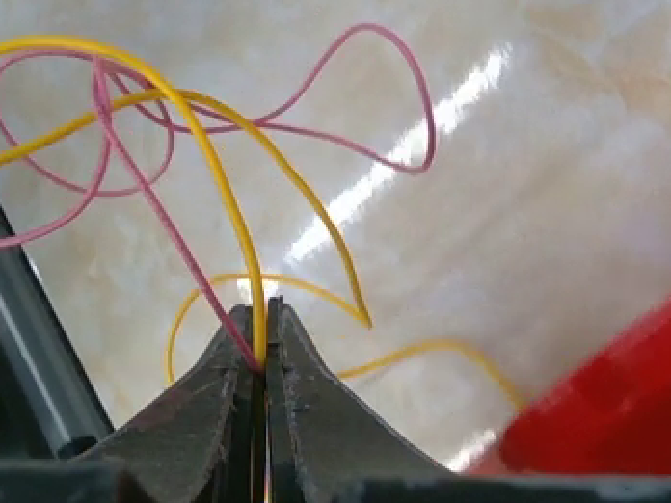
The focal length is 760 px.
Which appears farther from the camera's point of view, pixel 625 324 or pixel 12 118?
pixel 12 118

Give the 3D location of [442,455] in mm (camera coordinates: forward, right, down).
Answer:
(212, 29, 56)

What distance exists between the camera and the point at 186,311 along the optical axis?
0.253 metres

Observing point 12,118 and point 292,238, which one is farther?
point 12,118

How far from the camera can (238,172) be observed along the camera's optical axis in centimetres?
24.7

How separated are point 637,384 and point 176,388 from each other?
7.0 centimetres

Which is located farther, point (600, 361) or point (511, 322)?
point (511, 322)

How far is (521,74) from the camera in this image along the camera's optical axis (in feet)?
0.681

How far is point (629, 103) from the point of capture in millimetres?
195

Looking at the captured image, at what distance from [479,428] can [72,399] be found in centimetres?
14.8

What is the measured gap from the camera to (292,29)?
9.46 inches

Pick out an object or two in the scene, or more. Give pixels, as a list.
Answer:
- yellow cable (62, 43)

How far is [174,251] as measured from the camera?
0.256 meters

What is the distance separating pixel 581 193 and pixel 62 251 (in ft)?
0.608

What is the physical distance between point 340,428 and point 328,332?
0.461 feet

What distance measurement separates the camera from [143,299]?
0.856 feet

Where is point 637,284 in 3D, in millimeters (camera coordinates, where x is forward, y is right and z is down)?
(192, 74, 8)

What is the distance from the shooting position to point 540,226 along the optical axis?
203 millimetres
